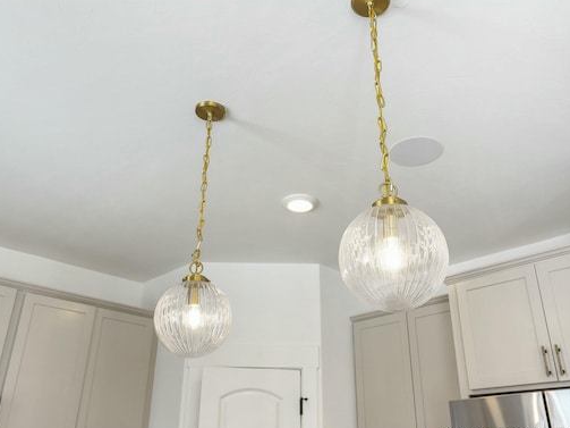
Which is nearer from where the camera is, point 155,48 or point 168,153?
point 155,48

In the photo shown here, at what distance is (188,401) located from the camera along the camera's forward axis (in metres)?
3.11

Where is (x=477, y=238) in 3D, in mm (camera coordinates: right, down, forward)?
(1158, 150, 2945)

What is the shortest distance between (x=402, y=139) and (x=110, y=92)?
1145mm

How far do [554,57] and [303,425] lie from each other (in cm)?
235

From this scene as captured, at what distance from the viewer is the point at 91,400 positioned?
9.89 feet

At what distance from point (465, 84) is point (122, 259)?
97.9 inches

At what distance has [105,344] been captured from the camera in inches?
125

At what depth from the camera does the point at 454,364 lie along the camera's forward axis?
283cm

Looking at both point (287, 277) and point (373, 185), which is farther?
point (287, 277)

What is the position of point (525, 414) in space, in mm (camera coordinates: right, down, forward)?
(1052, 878, 2138)

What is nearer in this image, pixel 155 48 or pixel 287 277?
pixel 155 48

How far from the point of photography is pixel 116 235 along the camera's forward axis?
301cm

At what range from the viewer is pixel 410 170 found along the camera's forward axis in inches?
89.5

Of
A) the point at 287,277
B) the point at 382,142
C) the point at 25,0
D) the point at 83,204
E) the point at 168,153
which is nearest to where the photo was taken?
the point at 382,142

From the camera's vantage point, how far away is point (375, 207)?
1178 millimetres

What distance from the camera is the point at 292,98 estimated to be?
181cm

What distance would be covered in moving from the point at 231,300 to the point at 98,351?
34.5 inches

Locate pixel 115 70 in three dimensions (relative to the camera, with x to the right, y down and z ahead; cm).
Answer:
(-58, -48, 170)

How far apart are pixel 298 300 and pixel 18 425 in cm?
172

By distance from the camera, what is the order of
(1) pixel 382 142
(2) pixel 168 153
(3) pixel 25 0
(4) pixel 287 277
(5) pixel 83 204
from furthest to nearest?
1. (4) pixel 287 277
2. (5) pixel 83 204
3. (2) pixel 168 153
4. (3) pixel 25 0
5. (1) pixel 382 142

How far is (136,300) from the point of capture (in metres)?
3.76

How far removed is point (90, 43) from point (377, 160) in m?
1.23
